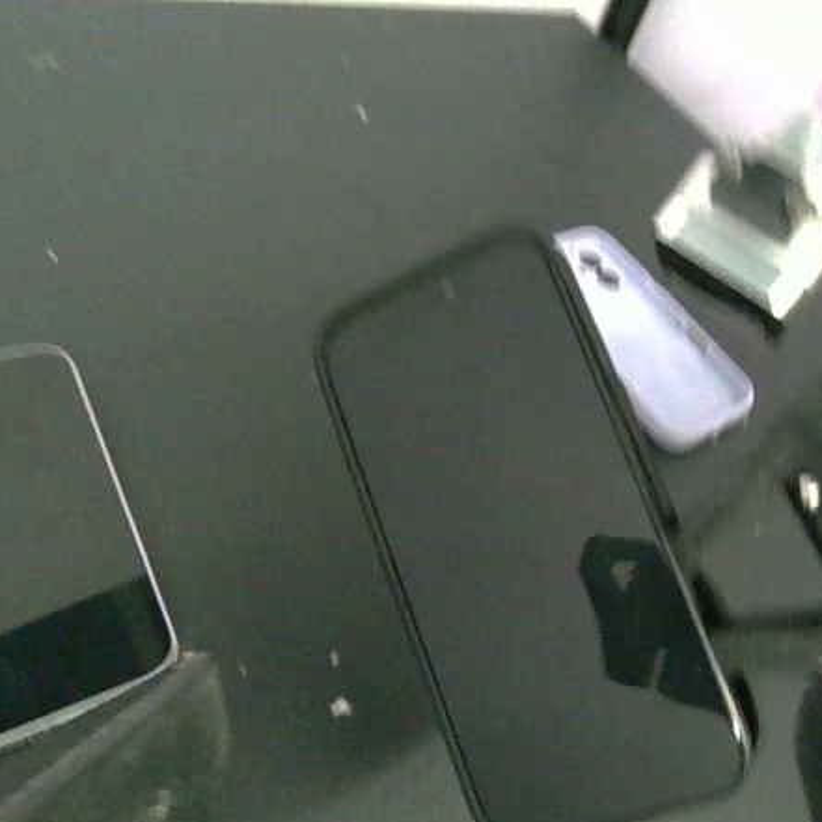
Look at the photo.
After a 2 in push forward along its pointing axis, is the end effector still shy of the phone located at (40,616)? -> yes
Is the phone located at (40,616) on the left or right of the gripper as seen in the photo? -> left
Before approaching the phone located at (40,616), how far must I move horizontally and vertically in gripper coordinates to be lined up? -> 6.1 in to the left, then 3.1 in down
